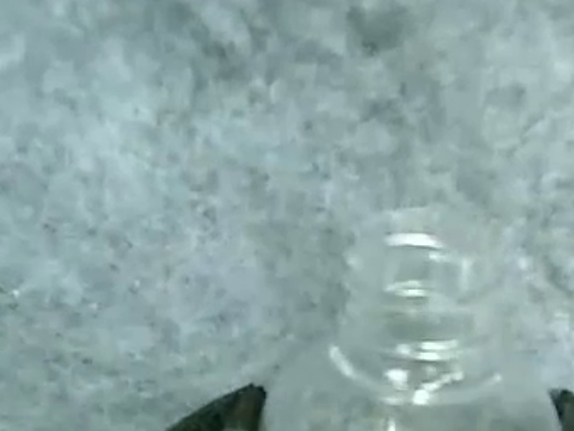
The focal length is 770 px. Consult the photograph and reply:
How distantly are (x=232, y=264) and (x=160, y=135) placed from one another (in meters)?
0.02

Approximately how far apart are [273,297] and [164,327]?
0.059 ft

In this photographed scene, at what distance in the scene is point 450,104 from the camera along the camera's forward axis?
104mm

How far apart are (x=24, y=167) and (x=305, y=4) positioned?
0.151ft

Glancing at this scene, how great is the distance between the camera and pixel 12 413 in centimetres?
12.6

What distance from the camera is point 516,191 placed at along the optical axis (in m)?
0.11

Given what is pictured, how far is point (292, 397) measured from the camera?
113mm

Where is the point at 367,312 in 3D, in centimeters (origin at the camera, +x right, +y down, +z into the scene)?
(1.1, 1.4, 10.8)

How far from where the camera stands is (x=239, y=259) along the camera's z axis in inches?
4.50

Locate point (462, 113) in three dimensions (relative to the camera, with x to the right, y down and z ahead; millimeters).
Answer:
(24, -14, 105)

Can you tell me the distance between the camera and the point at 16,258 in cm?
11.7

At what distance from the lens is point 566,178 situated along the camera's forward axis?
0.349 feet

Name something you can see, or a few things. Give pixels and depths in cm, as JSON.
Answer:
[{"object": "grey carpet", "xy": [24, 67], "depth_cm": 10.8}]

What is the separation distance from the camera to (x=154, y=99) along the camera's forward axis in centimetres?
10.8
